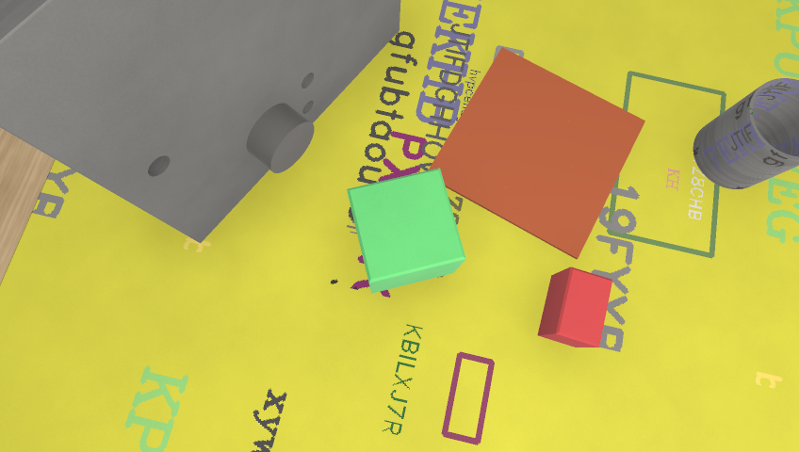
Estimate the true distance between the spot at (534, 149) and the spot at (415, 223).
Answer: 11 cm
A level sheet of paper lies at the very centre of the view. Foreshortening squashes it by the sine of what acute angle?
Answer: 76°
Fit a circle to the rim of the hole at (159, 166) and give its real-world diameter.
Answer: 1 cm
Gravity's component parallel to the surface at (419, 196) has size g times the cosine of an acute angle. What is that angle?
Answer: 90°
